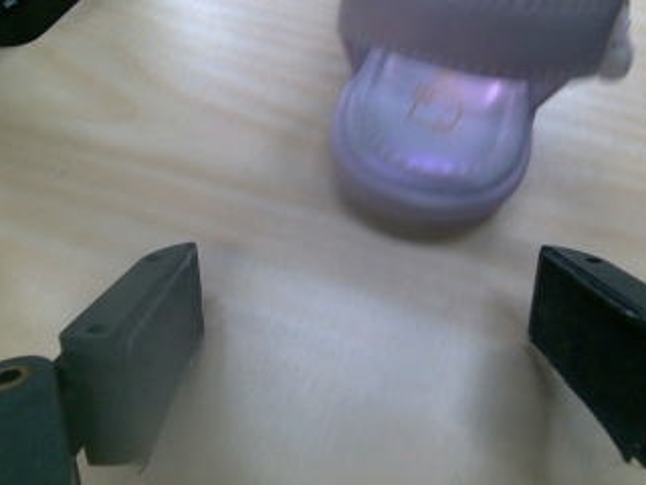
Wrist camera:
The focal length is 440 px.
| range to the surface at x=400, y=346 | 0.105 m |
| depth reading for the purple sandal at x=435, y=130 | 0.114 m |
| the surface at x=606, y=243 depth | 0.119 m |
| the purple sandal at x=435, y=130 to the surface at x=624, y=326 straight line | 0.066 m |
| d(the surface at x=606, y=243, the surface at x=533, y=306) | 0.045 m |
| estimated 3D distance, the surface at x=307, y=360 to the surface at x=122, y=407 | 0.048 m |
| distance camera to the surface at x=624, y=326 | 0.065 m |
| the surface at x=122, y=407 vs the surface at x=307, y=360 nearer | the surface at x=122, y=407 |
